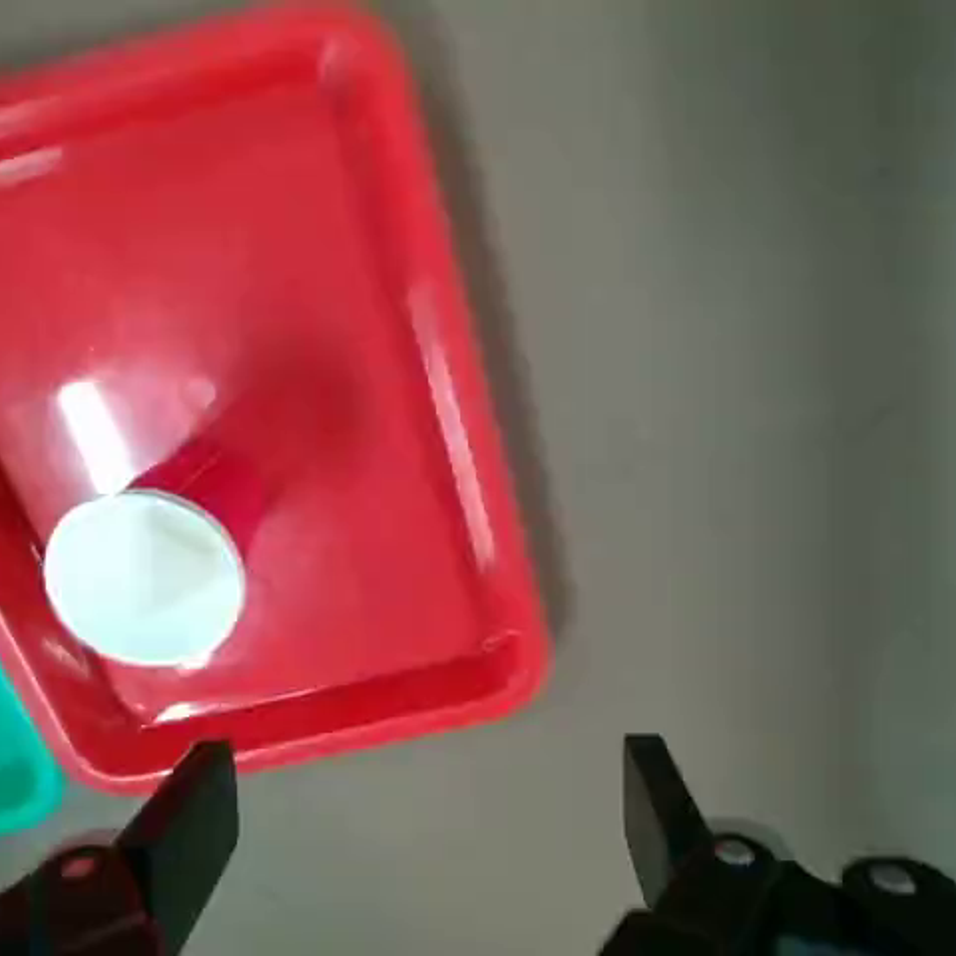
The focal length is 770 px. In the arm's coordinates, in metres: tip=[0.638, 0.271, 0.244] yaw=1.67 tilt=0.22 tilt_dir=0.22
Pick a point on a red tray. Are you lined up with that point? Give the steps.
Red tray: at (168, 224)
Where the gripper would land: (449, 444)
Gap right in the picture ~ -0.123 m
Gap up in the picture ~ 0.102 m
Picture right, in the arm's axes = (cos(yaw), sin(yaw)) = (cos(1.67), sin(1.67)) = (-0.099, 0.995)
Picture up, in the arm's axes = (-sin(yaw), cos(yaw)) = (-0.995, -0.099)
Move = gap right * picture right + gap up * picture up = -0.123 * (-0.099, 0.995) + 0.102 * (-0.995, -0.099) = (-0.089, -0.132) m
Target = tip + move = (0.638, 0.271) + (-0.089, -0.132) = (0.549, 0.139) m
Distance to move = sqrt((-0.089)**2 + (-0.132)**2) = 0.159 m
Lined up (within 0.02 m)? 0.159 >= 0.02, so no
